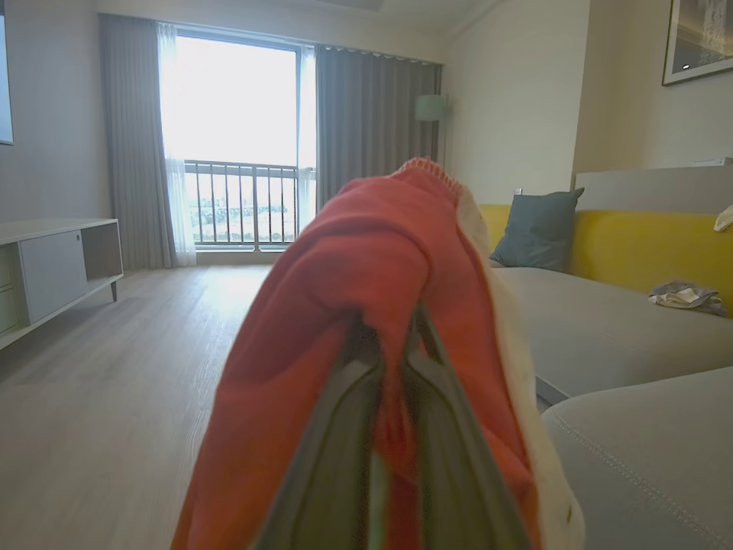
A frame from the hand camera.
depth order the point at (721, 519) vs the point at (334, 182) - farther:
point at (334, 182)
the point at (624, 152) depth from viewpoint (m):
2.0
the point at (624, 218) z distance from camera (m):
1.5
